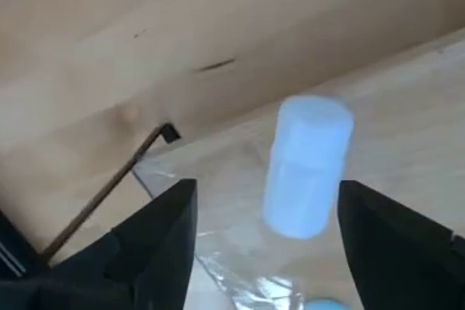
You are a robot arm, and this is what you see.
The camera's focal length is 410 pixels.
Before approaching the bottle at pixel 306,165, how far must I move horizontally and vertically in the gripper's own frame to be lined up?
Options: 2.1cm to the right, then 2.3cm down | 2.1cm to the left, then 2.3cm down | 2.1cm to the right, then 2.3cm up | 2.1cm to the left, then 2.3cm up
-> 2.1cm to the right, then 2.3cm down
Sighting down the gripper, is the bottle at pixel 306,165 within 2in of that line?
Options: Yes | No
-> Yes
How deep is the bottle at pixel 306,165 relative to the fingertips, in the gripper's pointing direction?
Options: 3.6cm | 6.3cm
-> 6.3cm
